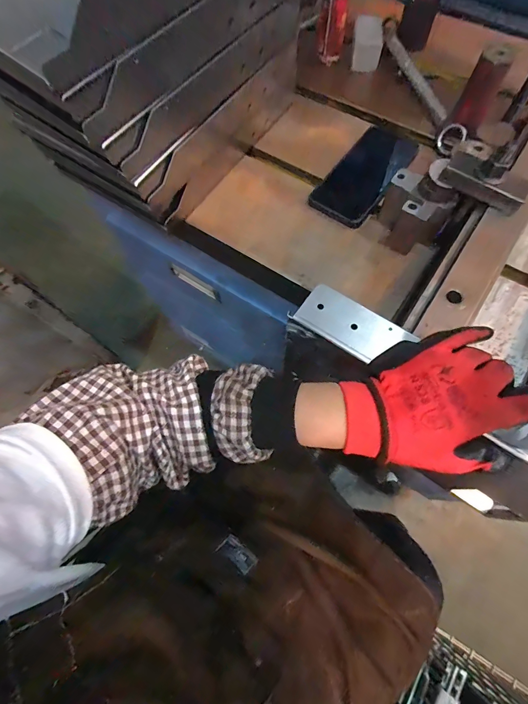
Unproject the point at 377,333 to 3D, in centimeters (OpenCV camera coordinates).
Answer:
(10.0, -1.6, 30.0)

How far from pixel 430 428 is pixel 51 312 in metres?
0.775

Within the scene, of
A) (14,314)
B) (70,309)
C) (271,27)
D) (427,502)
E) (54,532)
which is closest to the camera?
(54,532)

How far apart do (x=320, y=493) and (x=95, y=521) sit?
414mm

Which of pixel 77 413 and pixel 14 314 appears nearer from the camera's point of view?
pixel 77 413

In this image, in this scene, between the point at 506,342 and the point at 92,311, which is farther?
the point at 92,311

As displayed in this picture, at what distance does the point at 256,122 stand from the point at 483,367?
43.6cm

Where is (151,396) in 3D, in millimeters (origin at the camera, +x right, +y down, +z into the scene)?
(-91, 36, 276)

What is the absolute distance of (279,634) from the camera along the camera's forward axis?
1.257ft

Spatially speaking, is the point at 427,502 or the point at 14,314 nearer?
the point at 14,314

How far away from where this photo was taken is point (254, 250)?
1.423ft

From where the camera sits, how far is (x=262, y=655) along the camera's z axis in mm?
336

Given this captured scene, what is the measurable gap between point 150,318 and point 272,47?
973mm

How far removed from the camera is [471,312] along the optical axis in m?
0.306

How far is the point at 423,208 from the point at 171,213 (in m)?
0.294

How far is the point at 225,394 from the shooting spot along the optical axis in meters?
0.273

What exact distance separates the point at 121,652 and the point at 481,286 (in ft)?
1.268

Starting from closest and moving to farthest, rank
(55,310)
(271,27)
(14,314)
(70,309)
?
(271,27) < (14,314) < (55,310) < (70,309)

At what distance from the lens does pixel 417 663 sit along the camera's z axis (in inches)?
18.87

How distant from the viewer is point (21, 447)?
0.672 ft

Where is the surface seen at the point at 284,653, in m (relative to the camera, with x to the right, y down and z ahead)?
(0.022, 0.323, 0.366)

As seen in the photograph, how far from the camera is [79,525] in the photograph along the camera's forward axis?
22.1 centimetres

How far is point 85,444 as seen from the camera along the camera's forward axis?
237mm
